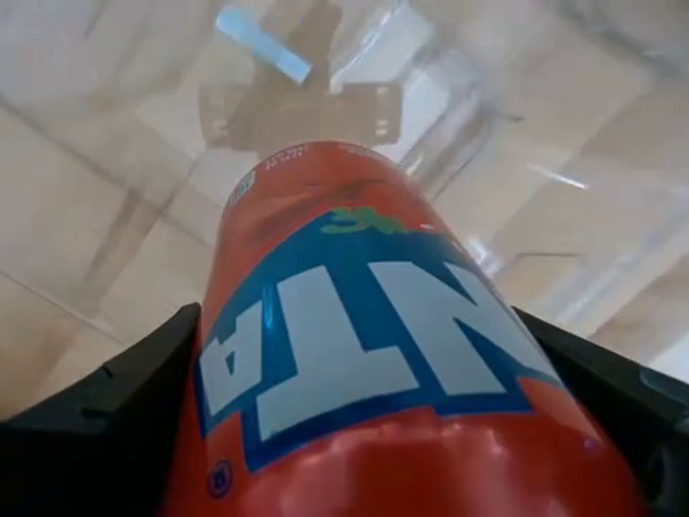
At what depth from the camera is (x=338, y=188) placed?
105 millimetres

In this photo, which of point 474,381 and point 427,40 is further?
point 427,40

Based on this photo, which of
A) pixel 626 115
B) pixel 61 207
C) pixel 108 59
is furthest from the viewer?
pixel 626 115

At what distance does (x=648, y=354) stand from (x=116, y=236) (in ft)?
1.07

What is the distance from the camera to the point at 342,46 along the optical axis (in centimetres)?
20.7

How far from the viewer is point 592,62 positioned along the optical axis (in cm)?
22.6

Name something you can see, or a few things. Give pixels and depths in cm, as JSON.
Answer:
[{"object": "red can", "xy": [363, 345], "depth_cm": 6.6}]

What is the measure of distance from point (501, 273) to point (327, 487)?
24.0 cm

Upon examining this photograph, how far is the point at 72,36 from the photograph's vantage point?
0.626ft

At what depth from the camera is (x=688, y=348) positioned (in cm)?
31.2

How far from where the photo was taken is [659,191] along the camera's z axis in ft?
0.86

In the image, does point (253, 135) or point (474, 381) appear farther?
point (253, 135)

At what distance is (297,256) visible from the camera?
3.33 inches

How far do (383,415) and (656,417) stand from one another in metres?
0.04

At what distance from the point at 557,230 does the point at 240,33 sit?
193 mm

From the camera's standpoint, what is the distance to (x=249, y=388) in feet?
0.21

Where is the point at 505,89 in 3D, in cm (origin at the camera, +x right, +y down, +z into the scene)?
(7.6, -8.0, 22.6)

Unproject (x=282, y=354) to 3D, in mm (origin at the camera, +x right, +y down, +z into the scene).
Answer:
(-9, 14, 67)
